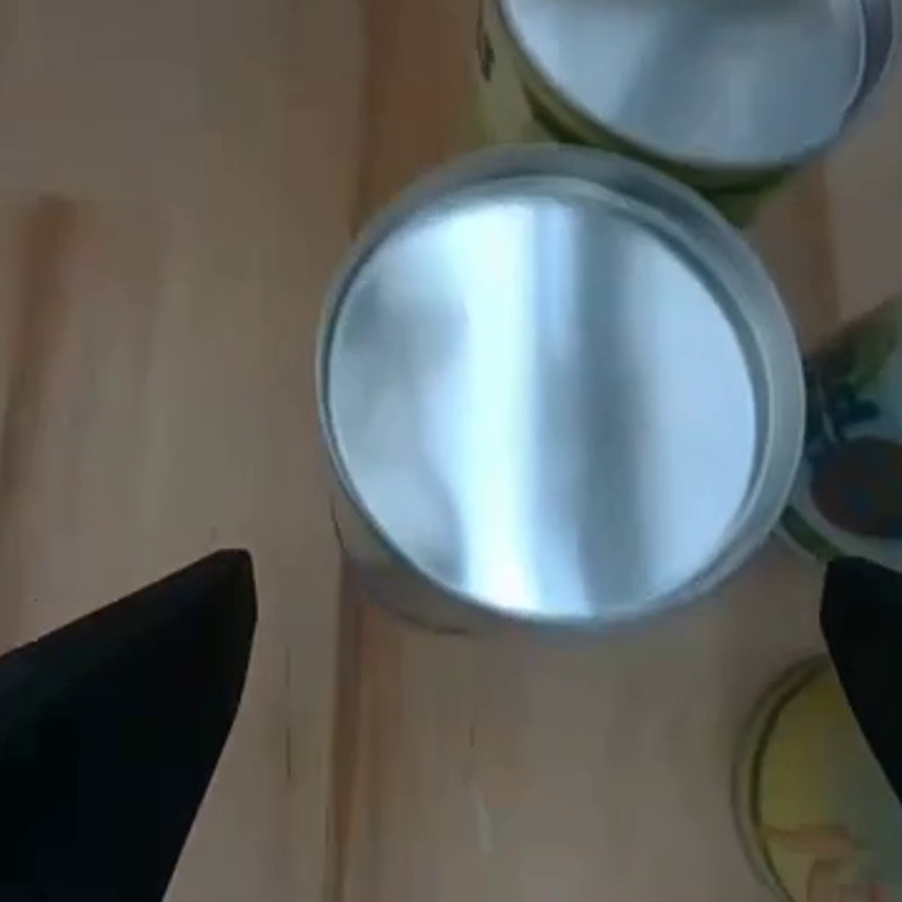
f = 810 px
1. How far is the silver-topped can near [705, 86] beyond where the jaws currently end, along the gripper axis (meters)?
Looks like 0.039m.
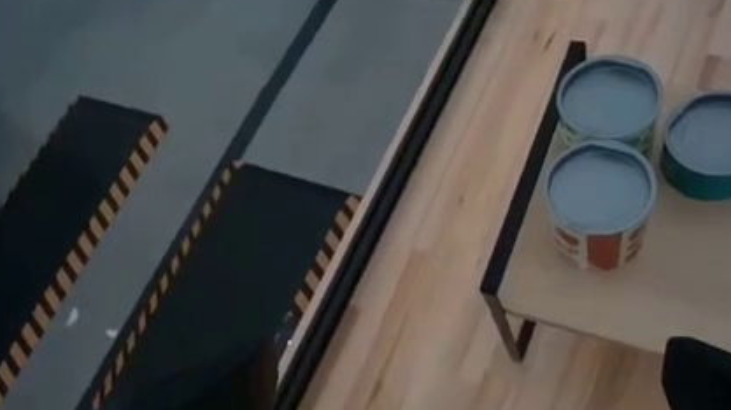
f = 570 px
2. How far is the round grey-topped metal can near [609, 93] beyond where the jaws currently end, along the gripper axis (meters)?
Looks like 0.285m.
